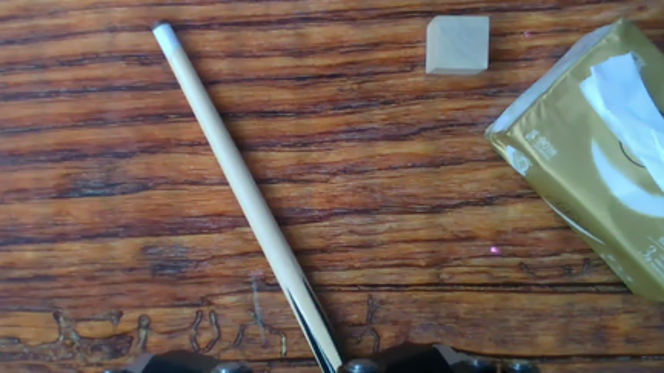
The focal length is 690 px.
(1) What is the distance between the camera and pixel [142, 243] in inches?
Solution: about 16.6 inches
(2) Pixel [509, 272] is how far from the camera in inches?
Solution: about 17.0 inches
(3) Next, the distance between pixel [49, 46] and pixel [17, 165]. In inches, please.
Solution: about 2.9 inches
(4) Given 20 inches, is pixel [17, 165] nearer the camera than that? (Y/N)
Solution: Y
(5) How far does the camera sit from pixel [186, 28] in inches?
Solution: about 16.5 inches
(6) How far does pixel [49, 46] lie from the point of view of this shot in inches?
Solution: about 16.3 inches
(7) Find the depth of pixel [89, 106]. In inches, please.
Solution: about 16.4 inches
(8) how far away is pixel [288, 303] from the camera in this shot
In inches, please.
Solution: about 16.8 inches
